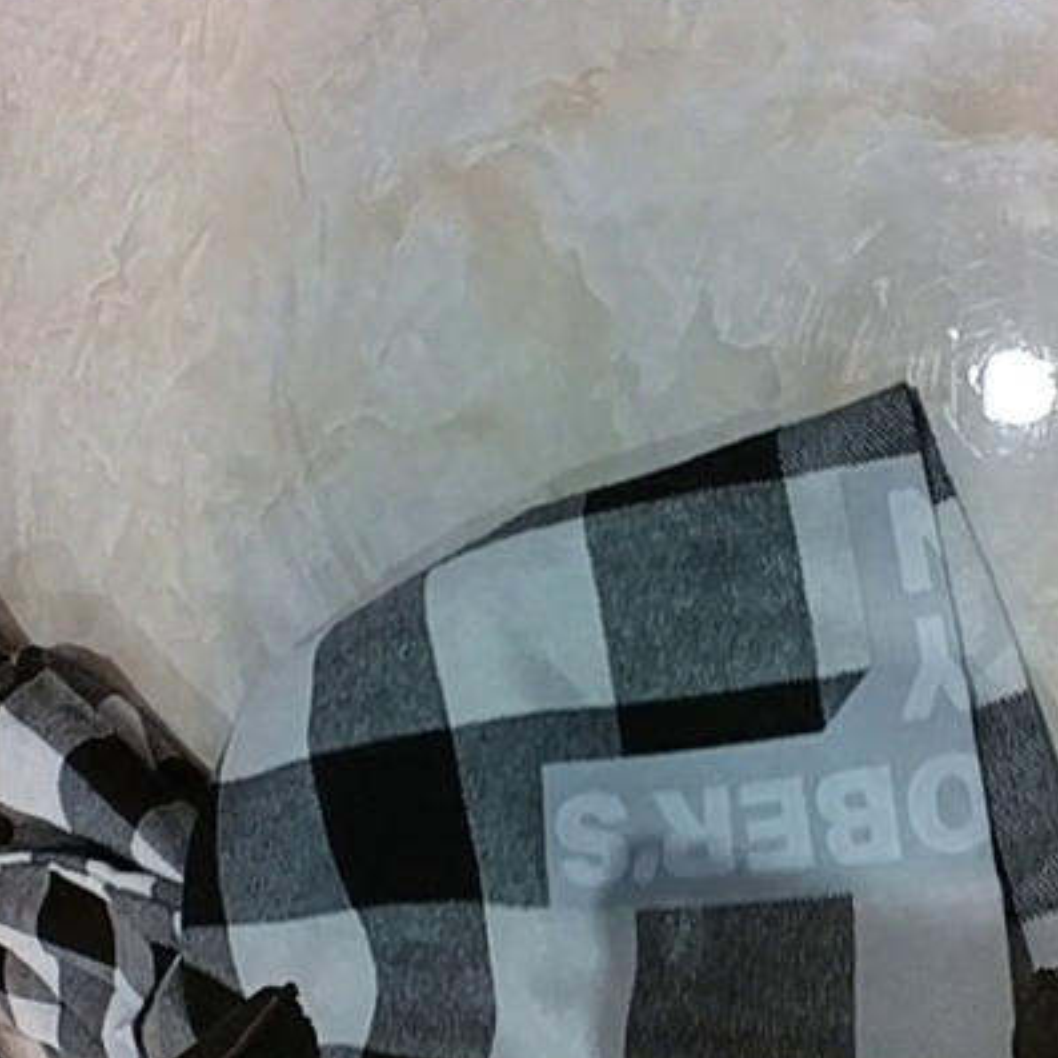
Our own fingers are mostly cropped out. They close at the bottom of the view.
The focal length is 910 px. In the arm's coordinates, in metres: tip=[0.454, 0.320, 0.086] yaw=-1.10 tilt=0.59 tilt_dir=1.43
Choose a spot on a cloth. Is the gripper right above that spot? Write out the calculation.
Cloth: pixel (648, 843)
Where the gripper would land: (831, 857)
Error right in the picture ≈ -0.032 m
Error up in the picture ≈ -0.002 m
Picture right, in the arm's axes = (cos(yaw), sin(yaw)) = (cos(-1.10), sin(-1.10)) = (0.454, -0.891)
Picture up, in the arm's axes = (-sin(yaw), cos(yaw)) = (0.891, 0.454)
Move = error right * picture right + error up * picture up = -0.032 * (0.454, -0.891) + (-0.002) * (0.891, 0.454) = (-0.016, 0.028) m
Goal = tip + move = (0.454, 0.320) + (-0.016, 0.028) = (0.438, 0.348) m
Length of the move = sqrt((-0.016)^2 + 0.028^2) = 0.032 m
Lined up (within 0.02 m)? 0.032 >= 0.02, so no
